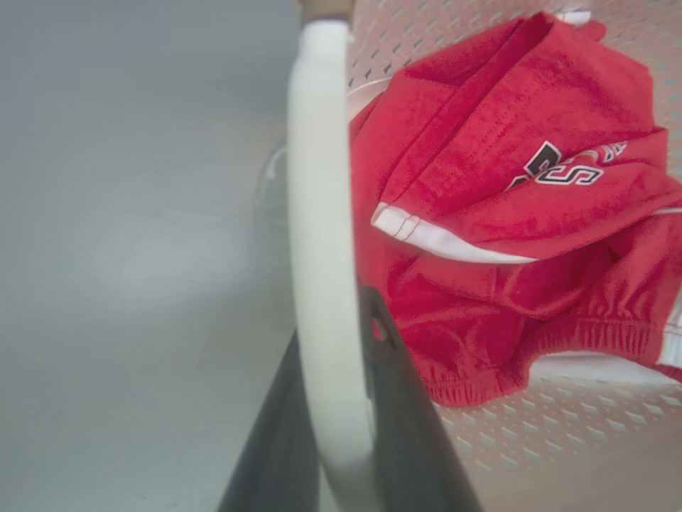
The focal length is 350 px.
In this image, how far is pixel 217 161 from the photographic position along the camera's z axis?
208 mm

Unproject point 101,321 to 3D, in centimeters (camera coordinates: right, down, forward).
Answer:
(-14.0, 3.8, 20.4)

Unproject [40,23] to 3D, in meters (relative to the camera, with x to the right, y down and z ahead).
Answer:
(-0.160, -0.124, 0.186)

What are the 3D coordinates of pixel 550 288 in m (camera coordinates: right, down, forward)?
(0.106, 0.016, 0.171)

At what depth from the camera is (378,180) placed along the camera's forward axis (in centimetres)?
18.1

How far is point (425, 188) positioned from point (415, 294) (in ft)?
0.190

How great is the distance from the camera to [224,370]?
0.219m

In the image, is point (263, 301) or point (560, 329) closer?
point (560, 329)

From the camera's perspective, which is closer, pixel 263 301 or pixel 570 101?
pixel 570 101

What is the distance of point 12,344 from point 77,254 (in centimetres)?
6.5

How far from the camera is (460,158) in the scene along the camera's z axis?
0.172 metres

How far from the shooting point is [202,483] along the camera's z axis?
223 millimetres

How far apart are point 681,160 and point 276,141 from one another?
26.7 cm

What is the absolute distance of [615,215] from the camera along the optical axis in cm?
15.7

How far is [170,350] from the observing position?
0.213 meters

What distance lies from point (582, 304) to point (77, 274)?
0.267m

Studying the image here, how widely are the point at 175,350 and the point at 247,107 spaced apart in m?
0.151

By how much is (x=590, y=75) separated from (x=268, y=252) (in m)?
0.190

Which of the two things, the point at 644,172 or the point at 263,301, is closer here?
the point at 644,172

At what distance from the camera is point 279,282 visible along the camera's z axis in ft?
0.725

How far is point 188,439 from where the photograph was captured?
0.219 meters
